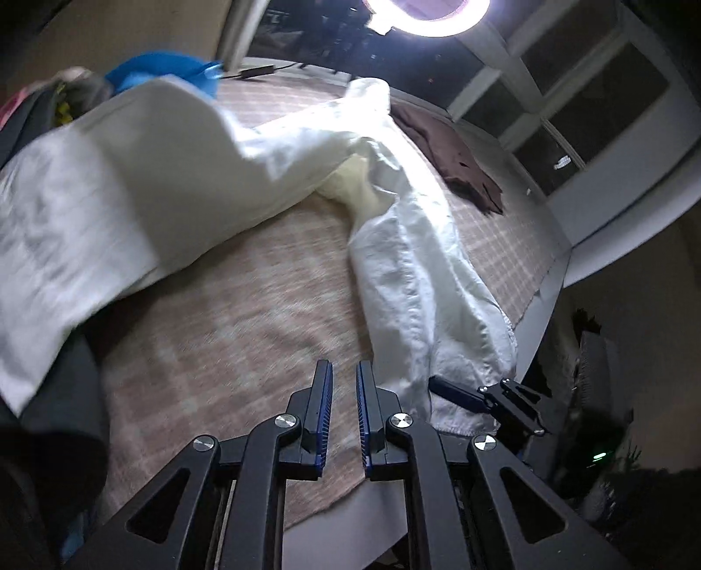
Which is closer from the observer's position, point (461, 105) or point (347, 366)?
point (347, 366)

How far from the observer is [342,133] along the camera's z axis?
0.836ft

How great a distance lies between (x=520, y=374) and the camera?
0.35 m

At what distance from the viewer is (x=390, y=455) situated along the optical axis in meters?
0.07

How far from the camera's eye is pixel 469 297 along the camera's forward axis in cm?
28.9

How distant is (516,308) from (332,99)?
0.55 metres

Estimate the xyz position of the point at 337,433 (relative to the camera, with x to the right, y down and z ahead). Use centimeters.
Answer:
(-0.7, 10.9, 19.6)

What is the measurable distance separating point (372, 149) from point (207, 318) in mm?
243

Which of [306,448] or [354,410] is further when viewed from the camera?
[354,410]

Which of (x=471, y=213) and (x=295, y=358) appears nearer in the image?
(x=295, y=358)

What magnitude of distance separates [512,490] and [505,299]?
1.372 ft

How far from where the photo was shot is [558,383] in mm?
892

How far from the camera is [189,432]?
0.492 feet

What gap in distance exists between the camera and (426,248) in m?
0.28

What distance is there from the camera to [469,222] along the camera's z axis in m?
0.46

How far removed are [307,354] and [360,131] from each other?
25.0cm

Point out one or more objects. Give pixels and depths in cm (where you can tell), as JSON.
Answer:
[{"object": "counter", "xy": [547, 285], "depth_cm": 56.2}, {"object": "blue garment", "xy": [175, 70]}, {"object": "white garment", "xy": [407, 272], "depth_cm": 25.4}, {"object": "brown garment", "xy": [446, 153], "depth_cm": 51.6}, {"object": "ring lamp", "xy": [430, 17]}]

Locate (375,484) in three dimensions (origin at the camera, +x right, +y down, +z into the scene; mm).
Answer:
(25, 163, 193)
